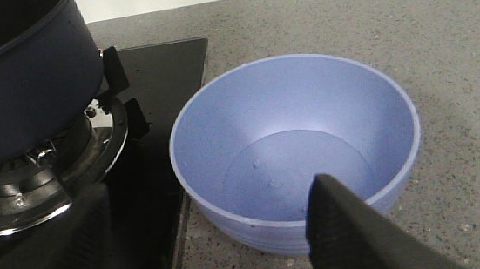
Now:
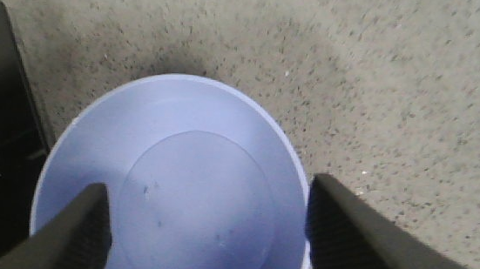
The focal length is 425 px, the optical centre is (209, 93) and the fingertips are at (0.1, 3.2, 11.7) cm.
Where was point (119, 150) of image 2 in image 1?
[257, 118]
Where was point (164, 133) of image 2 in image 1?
[295, 124]
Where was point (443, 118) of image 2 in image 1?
out of view
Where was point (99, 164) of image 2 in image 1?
[236, 119]
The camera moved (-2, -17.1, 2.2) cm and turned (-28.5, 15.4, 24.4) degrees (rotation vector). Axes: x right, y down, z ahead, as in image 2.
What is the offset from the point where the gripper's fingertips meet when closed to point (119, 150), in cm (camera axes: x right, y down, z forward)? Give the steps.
Same point in image 1: (257, 118)
Lens distortion: small
Without the rotation = (257, 118) rotated by (28.5, -15.4, -24.4) degrees = (100, -101)
Disparity in y = -101 − 150 = -251 px
Pixels from centre = -101 − 93 = -194 px
Depth = (focal length × move down − pixels from centre × move ahead) ÷ disparity = (425 × (-17.1) − (-194) × 2.2) ÷ (-251) = (-7267.5 − (-426.8)) ÷ (-251) = -6840.7 ÷ (-251) = 27.3 cm
Right of the camera = (x − centre x) × depth ÷ focal length = (119 − 209) × 27.3 ÷ 425 = -5.8 cm
Down from the camera = (y − centre y) × depth ÷ focal length = (150 − 93) × 27.3 ÷ 425 = 3.7 cm
From the fingertips = (right, down, depth) − fingertips = (-5.8, 3.7, 27.3) − (0.1, 3.2, 11.7) = (-5.9, 0.5, 15.6) cm
Would closing now pinch that exact spot? no
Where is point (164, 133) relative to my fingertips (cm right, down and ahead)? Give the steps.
Same point in image 1: (295, 124)
Lens distortion: small
Without the rotation = (295, 124) rotated by (28.5, -15.4, -24.4) degrees = (141, -110)
Disparity in y = -110 − 133 = -243 px
Pixels from centre = -110 − 93 = -203 px
Depth = (focal length × move down − pixels from centre × move ahead) ÷ disparity = (425 × (-17.1) − (-203) × 2.2) ÷ (-243) = (-7267.5 − (-446.6)) ÷ (-243) = -6820.9 ÷ (-243) = 28.1 cm
Right of the camera = (x − centre x) × depth ÷ focal length = (164 − 209) × 28.1 ÷ 425 = -3.0 cm
Down from the camera = (y − centre y) × depth ÷ focal length = (133 − 93) × 28.1 ÷ 425 = 2.6 cm
From the fingertips = (right, down, depth) − fingertips = (-3.0, 2.6, 28.1) − (0.1, 3.2, 11.7) = (-3.1, -0.6, 16.4) cm
Would closing now pinch that exact spot? no
